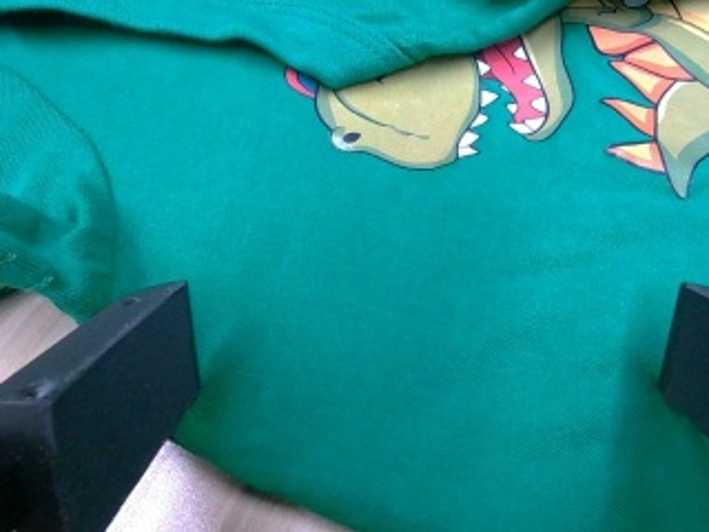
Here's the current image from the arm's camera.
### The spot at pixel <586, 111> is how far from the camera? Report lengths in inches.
I'd estimate 4.8in.

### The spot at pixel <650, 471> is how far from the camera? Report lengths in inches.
I'd estimate 3.1in.

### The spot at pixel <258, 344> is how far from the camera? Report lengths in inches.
I'd estimate 3.6in.

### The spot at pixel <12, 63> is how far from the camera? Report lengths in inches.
I'd estimate 5.0in.

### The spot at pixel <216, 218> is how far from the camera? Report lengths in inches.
I'd estimate 4.1in.

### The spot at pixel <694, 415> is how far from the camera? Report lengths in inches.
I'd estimate 2.9in.

